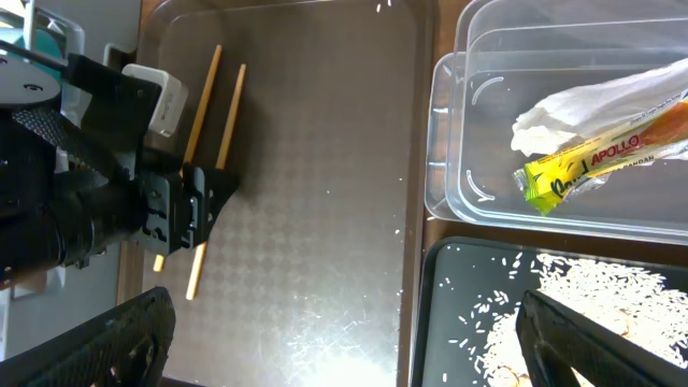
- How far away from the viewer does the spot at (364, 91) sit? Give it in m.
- About 0.314 m.
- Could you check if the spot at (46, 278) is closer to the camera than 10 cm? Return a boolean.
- False
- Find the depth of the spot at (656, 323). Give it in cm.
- I'd say 25.3 cm.
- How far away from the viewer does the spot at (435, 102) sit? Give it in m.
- About 0.295 m from the camera.
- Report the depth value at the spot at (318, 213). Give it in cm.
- Approximately 32.2 cm.
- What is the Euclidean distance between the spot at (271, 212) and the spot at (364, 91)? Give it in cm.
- My estimate is 14.2 cm.
